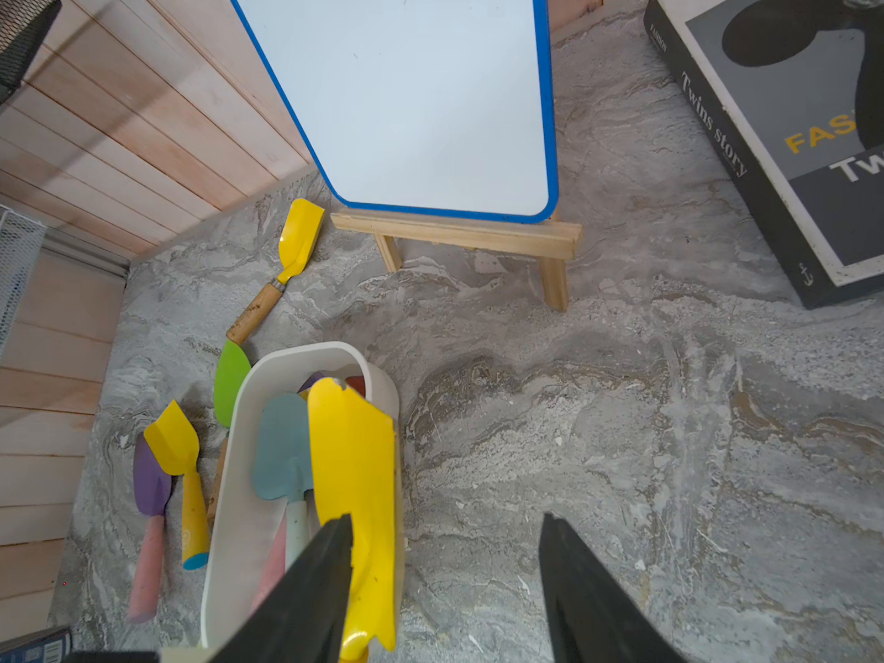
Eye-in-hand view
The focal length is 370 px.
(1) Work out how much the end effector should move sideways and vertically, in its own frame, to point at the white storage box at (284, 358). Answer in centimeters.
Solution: 16.0 centimeters left, 9.6 centimeters down.
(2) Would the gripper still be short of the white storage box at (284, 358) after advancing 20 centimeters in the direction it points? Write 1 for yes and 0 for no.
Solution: 1
